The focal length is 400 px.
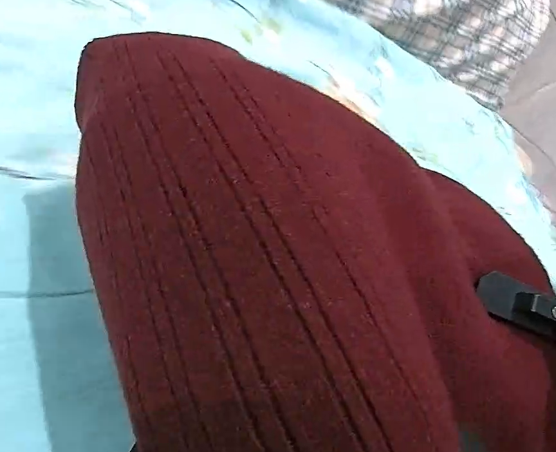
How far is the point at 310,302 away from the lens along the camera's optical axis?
2.93 inches

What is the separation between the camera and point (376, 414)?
6.4 cm

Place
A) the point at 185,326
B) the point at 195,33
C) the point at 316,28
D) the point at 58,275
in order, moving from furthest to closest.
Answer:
1. the point at 316,28
2. the point at 195,33
3. the point at 58,275
4. the point at 185,326

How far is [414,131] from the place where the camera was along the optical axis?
0.490 metres

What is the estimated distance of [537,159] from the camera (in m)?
1.625

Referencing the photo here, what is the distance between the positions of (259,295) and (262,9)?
0.427 metres

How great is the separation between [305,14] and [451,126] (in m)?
0.297

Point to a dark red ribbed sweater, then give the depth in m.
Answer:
[282, 273], 0.077 m

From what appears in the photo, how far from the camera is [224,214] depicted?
84 mm

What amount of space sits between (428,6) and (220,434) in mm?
698

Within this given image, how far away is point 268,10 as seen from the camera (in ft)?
1.361

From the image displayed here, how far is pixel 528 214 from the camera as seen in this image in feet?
1.981

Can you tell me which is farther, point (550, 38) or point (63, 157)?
point (550, 38)

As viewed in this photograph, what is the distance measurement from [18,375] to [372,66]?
528mm

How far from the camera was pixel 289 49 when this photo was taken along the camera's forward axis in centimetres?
41.2

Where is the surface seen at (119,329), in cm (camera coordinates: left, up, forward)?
(3.6, -2.2, 8.2)

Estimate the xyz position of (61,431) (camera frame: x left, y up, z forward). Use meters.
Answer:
(0.091, -0.080, 0.128)

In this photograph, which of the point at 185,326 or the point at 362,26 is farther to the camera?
the point at 362,26
